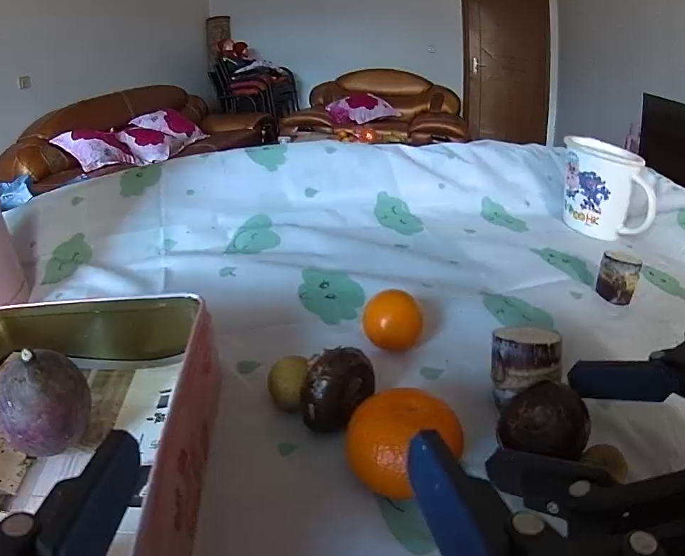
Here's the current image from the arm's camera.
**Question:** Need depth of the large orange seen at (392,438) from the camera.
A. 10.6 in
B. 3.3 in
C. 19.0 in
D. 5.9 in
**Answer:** D

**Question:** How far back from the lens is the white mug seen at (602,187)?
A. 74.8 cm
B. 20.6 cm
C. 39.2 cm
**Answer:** C

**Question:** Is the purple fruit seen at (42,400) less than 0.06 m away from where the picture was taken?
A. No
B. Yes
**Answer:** A

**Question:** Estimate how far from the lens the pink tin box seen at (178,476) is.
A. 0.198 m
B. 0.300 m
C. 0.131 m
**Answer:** C

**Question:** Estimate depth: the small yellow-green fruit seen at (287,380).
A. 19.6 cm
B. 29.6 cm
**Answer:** A

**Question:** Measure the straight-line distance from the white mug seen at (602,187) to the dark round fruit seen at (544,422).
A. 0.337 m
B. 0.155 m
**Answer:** A

